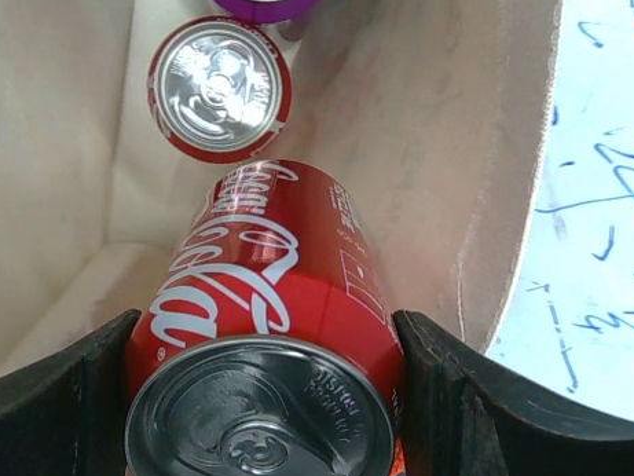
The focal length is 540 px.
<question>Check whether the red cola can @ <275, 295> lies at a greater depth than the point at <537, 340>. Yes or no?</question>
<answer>no</answer>
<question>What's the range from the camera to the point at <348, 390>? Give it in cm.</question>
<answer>approximately 10.3 cm</answer>
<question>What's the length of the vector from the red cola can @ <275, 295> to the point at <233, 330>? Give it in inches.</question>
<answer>approximately 0.4 in</answer>
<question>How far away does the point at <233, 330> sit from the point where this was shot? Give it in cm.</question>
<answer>approximately 10.1 cm</answer>
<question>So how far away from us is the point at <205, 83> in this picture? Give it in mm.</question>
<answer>approximately 234 mm</answer>
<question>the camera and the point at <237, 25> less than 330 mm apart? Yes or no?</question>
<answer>yes</answer>
